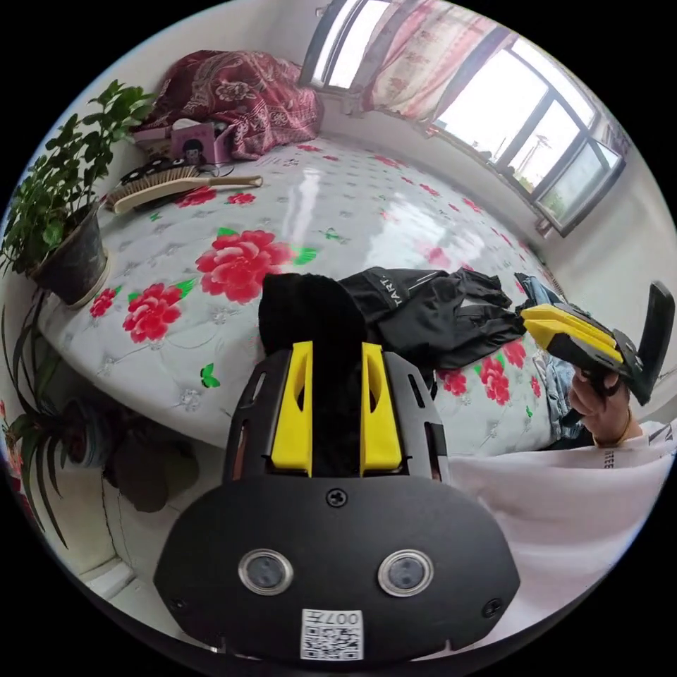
**Of the point at 350,195 and the point at 237,188, which one is farther from the camera?**
point at 350,195

**The point at 211,431 — depth? In centimetres, please. Number only.**
22.5

**Is it the point at 257,222 or the point at 378,173 that's closer to the camera?**
point at 257,222

**Quick one: depth of the point at 311,224? In centimetres, please. Number only.**
45.3

**the point at 214,307 further than 21 cm from cam
Answer yes or no.**
Yes

